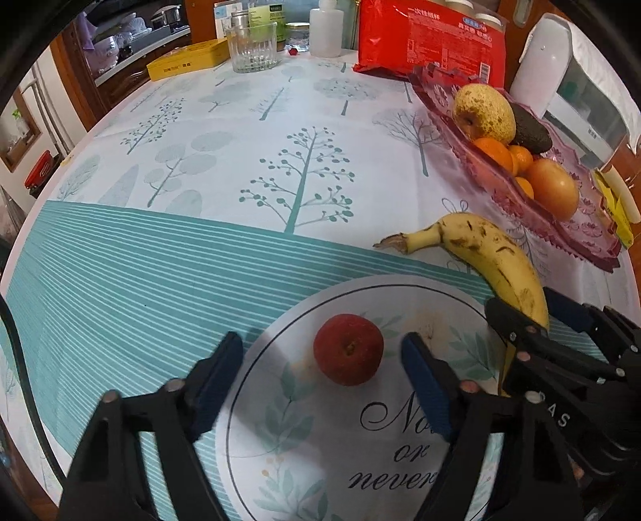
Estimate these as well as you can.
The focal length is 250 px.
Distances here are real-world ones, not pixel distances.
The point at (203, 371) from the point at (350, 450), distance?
Around 0.088 m.
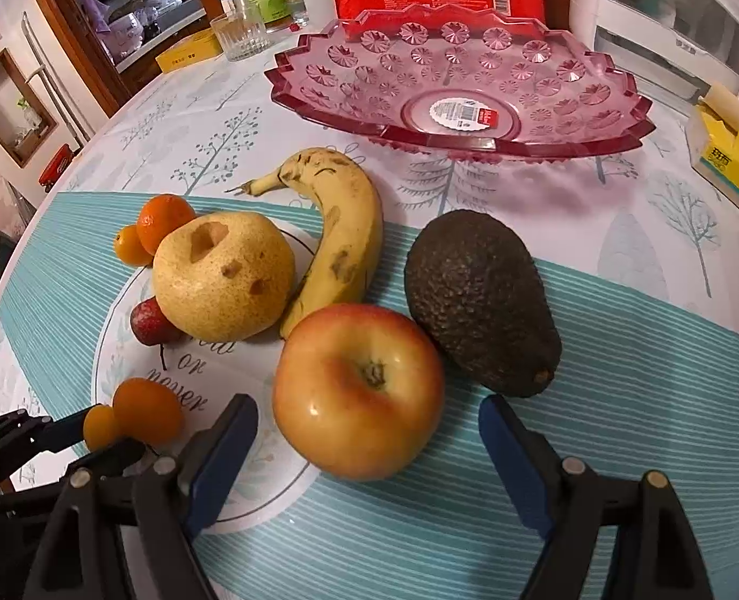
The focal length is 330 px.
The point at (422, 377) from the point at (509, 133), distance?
Around 0.212 m.
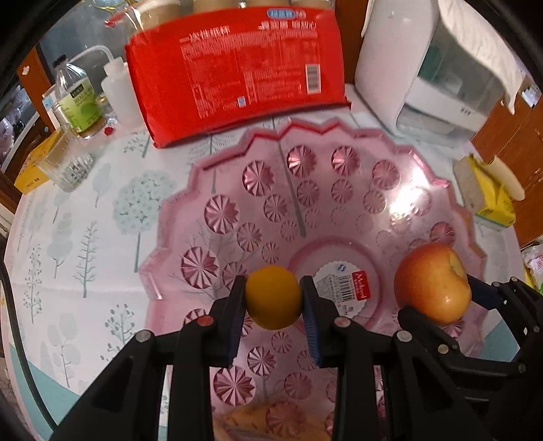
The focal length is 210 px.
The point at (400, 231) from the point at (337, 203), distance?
Around 0.071 m.
